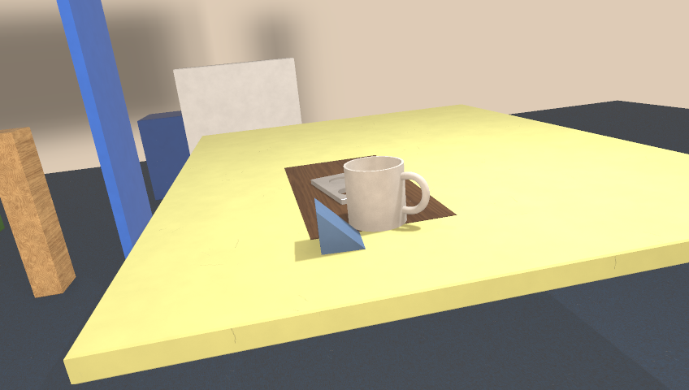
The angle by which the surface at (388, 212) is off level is 90°.
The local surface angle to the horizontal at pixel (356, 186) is 90°.
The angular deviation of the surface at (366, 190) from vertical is 0°.
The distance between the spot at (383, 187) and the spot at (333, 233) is 9.2 cm.
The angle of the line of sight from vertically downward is 72°.
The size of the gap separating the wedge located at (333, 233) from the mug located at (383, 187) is 0.5 cm.
